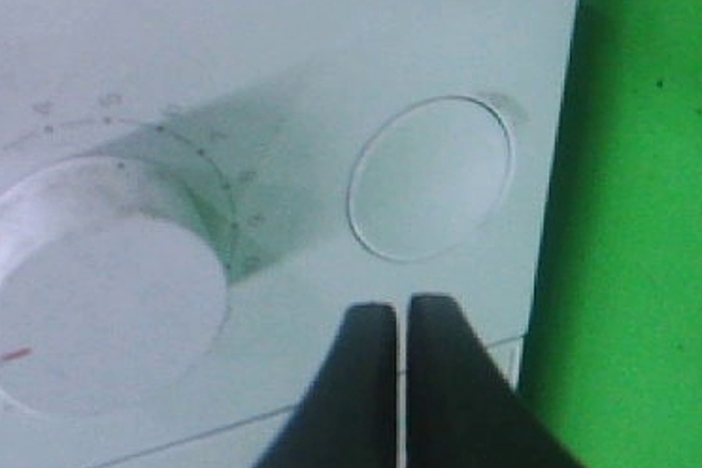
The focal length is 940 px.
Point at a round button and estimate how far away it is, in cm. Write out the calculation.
Position in the image: (431, 176)
Opposite edges: (362, 243), (497, 109)
Apparent size = √((497 - 362)² + (243 - 109)²) = 190 px
True size ≈ 3.4 cm
Depth = focal length × true size / apparent size = 940 × 3.4 / 190 = 16.8 cm
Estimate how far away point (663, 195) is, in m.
0.18
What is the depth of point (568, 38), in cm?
16.8
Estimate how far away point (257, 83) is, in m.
0.15
